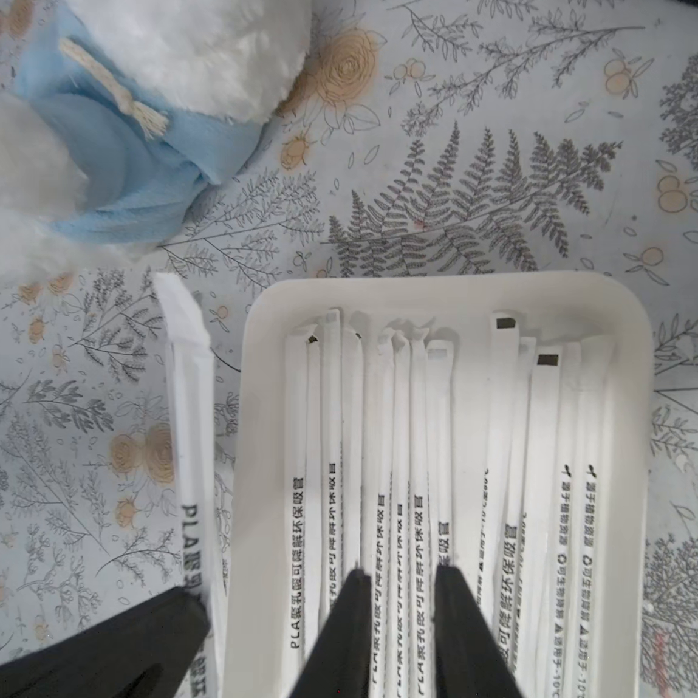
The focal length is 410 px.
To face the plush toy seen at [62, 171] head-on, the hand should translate 144 millimetres to the left and 77 millimetres up.
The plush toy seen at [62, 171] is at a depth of 171 millimetres.
